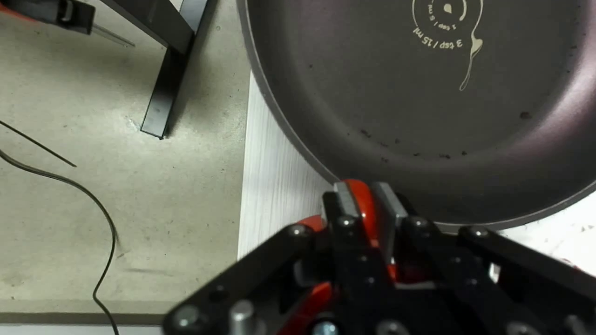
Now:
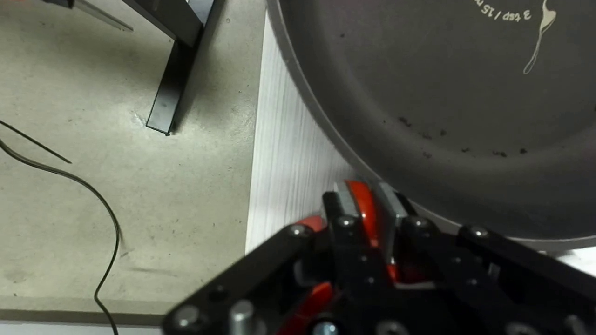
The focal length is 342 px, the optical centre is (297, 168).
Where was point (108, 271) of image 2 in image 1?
[105, 272]
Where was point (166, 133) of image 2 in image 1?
[160, 137]
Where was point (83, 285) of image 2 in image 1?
[80, 287]
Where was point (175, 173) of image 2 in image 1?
[169, 175]
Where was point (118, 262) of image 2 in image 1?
[114, 263]
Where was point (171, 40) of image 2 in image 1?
[163, 47]
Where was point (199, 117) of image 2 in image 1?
[191, 122]
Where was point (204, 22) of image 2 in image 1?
[195, 30]
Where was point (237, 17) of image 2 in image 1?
[227, 25]
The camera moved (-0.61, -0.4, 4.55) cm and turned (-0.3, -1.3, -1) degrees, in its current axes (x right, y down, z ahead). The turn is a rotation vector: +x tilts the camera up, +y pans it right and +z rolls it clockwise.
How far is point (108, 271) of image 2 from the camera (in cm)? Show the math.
In image 1: (105, 272)
Lens distortion: small
Without the rotation = (105, 272) rotated by (0.3, 1.3, 1) degrees = (114, 266)
Parallax in x = 114 - 108 = 6 px, too small to triangulate
Depth ≈ 112.7 cm
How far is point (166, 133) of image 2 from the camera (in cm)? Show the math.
In image 1: (160, 137)
Lens distortion: small
Without the rotation = (160, 137) rotated by (0.3, 1.3, 1) degrees = (169, 133)
Parallax in x = 169 - 166 = 3 px, too small to triangulate
Depth ≈ 102.0 cm
